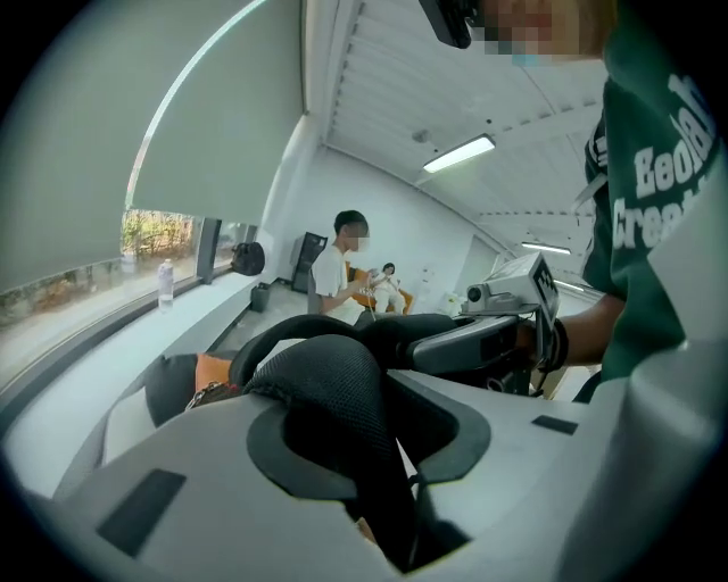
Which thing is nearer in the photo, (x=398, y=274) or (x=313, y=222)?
(x=313, y=222)

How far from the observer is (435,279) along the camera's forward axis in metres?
4.427

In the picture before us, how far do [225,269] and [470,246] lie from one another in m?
5.563

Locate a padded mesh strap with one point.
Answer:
[331, 380]

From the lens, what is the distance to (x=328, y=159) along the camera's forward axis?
10.139ft

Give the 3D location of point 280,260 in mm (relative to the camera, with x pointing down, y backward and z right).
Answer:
(-583, -3332, -1766)

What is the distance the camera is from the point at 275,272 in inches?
122.09

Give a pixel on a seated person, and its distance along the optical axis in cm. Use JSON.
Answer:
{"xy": [340, 272], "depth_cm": 105.2}

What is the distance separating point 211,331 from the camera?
995 millimetres

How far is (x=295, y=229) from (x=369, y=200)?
1.694 meters

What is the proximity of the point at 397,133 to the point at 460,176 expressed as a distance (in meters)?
1.522

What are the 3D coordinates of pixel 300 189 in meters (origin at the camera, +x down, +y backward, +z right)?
(-1.943, -2.961, -1.259)

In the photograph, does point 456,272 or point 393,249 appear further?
point 456,272

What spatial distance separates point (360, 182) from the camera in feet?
11.108

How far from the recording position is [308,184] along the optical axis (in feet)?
10.268

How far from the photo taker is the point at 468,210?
4.099 m

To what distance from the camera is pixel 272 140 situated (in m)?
1.357

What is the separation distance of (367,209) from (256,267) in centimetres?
262.5

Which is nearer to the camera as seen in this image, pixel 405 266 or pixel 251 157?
pixel 251 157
